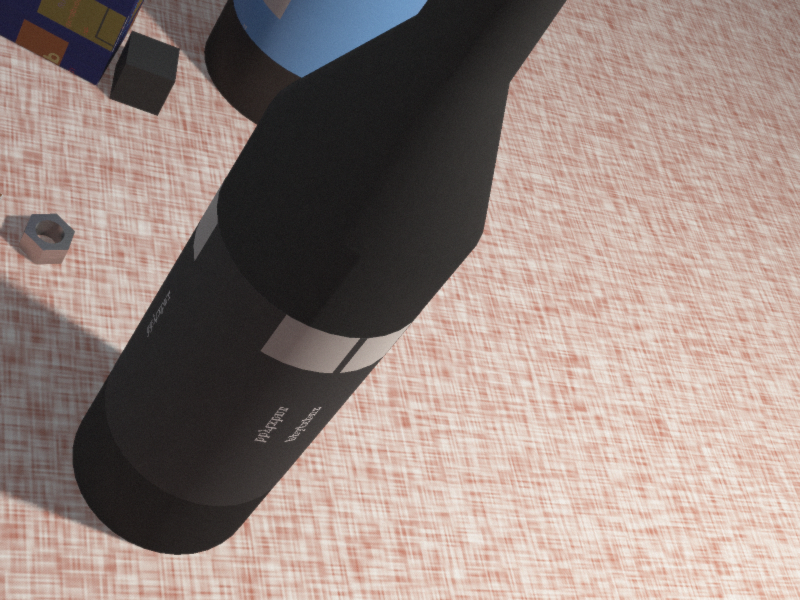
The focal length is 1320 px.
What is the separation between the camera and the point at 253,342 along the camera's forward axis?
0.409 meters

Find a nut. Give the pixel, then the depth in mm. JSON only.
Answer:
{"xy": [50, 230], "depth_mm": 563}

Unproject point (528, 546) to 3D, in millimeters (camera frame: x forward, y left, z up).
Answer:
(593, -58, -111)

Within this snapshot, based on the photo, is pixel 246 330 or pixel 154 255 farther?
pixel 154 255

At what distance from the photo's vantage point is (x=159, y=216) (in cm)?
60.4

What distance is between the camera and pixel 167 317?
0.435m

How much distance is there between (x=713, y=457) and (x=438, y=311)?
16.8cm

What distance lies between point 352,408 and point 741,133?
17.36 inches

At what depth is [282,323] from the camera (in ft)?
1.313

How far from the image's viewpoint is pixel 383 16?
2.046 ft

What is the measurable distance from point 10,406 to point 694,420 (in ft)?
1.194

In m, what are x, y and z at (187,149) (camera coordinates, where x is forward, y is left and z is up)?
(0.639, 0.103, 0.073)

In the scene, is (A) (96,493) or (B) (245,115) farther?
(B) (245,115)

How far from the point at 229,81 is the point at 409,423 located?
201mm

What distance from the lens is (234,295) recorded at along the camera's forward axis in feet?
1.324

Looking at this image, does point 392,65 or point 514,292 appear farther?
point 514,292

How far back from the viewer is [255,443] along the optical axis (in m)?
0.447

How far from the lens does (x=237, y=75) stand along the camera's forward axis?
662 millimetres
